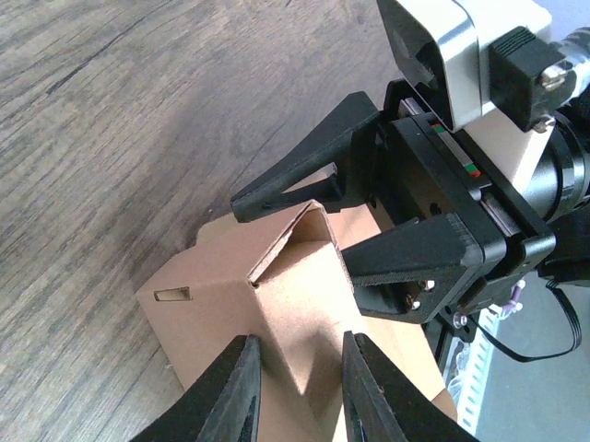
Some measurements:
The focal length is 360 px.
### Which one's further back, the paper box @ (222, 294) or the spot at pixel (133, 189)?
The spot at pixel (133, 189), it's more distant.

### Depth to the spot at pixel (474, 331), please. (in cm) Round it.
Looks like 36 cm.

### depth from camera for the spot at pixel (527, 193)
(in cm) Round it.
15 cm from the camera.

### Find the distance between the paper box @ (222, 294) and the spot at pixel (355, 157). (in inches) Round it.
It comes to 4 in.

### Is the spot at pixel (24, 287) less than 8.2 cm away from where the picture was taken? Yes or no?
No

